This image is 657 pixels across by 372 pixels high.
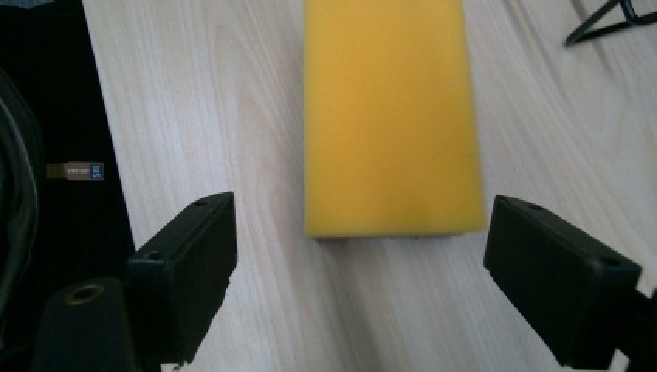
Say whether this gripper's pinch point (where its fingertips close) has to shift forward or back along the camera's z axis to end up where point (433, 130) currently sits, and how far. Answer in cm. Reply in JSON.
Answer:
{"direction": "forward", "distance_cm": 2.0}

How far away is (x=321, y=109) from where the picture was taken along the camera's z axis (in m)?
0.134

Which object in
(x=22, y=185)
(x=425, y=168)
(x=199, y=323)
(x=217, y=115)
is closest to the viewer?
(x=199, y=323)

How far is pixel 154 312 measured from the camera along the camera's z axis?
57mm

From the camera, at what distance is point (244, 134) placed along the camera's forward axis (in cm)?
16.9

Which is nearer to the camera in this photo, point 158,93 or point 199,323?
point 199,323

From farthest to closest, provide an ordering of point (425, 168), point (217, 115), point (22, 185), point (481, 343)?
1. point (22, 185)
2. point (217, 115)
3. point (481, 343)
4. point (425, 168)

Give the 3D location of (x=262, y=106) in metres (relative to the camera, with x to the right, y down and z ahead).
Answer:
(-0.033, -0.041, 0.172)

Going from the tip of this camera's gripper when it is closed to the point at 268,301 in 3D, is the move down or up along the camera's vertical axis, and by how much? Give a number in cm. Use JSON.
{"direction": "down", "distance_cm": 4.7}

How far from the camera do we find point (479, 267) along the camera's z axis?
0.156 metres

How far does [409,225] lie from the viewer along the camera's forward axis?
0.127 meters

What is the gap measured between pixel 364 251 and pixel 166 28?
0.518ft

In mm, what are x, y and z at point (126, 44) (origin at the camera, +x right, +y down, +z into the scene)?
(-108, -76, 179)

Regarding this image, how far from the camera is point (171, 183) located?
16.5 cm

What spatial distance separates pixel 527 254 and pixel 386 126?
0.074 metres

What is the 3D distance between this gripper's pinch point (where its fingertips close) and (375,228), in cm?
2.0

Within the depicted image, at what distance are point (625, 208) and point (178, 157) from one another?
21.8 centimetres

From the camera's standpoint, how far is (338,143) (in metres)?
0.132

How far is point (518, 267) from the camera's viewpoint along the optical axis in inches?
2.95

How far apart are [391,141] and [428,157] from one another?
1.6 centimetres

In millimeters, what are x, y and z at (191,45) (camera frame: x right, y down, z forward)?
(-73, -75, 179)

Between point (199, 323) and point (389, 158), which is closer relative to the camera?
point (199, 323)

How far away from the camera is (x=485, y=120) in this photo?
169 mm

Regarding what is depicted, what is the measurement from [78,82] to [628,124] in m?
0.364

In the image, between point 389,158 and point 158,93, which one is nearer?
point 389,158

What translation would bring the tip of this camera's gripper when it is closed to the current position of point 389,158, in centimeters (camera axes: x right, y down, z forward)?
(1.5, -1.7, 1.8)

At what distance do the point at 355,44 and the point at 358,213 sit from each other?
0.070 meters
